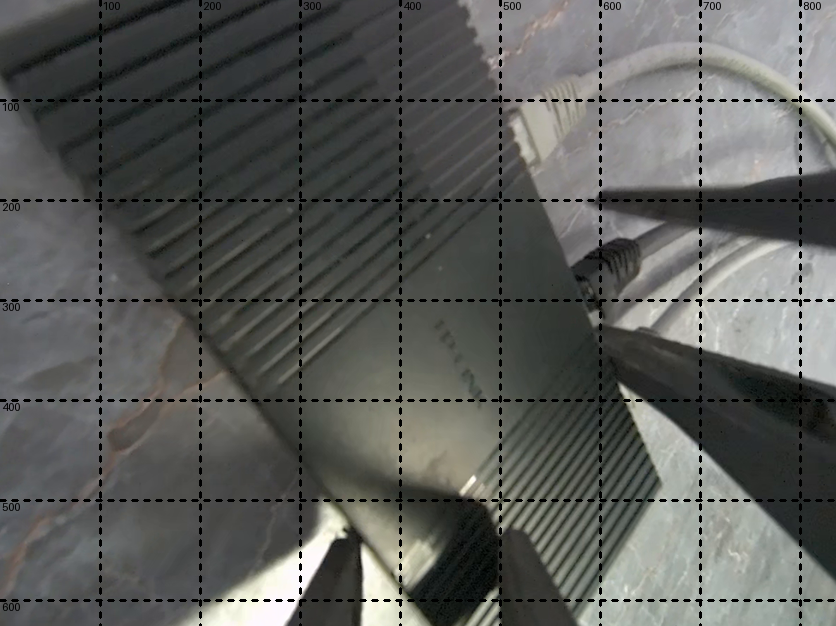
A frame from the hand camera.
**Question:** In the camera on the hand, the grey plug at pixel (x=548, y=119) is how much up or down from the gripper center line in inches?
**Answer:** up 2.8 inches

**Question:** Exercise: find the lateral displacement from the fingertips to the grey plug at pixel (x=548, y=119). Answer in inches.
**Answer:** right 1.3 inches

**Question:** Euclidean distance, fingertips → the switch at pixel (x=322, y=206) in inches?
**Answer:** 2.7 inches

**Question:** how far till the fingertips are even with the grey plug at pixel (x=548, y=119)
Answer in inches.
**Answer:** 2.5 inches

